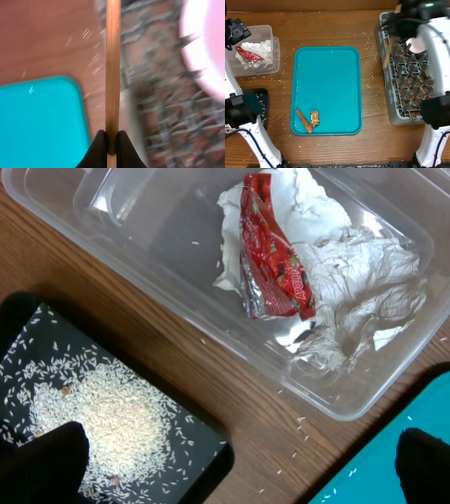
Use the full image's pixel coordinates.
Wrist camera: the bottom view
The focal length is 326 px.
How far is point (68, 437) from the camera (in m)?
0.085
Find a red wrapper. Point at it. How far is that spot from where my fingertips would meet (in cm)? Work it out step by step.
Where the fingertips would meet: pixel (240, 439), depth ≈ 9.5 cm
Red wrapper: pixel (271, 265), depth ≈ 28.1 cm
Ahead = object depth - fingertip depth = 28.1 - 9.5 = 18.6 cm
Right of the fingertips ≈ 2.5 cm
Down from the fingertips ≈ -8.7 cm
Distance = sqrt(ahead^2 + right^2 + down^2) = sqrt(18.6^2 + 2.5^2 + (-8.7)^2) = 20.7 cm
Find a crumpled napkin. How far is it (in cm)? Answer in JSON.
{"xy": [361, 286], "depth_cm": 30.1}
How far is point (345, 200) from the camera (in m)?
0.312
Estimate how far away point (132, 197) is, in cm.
32.2
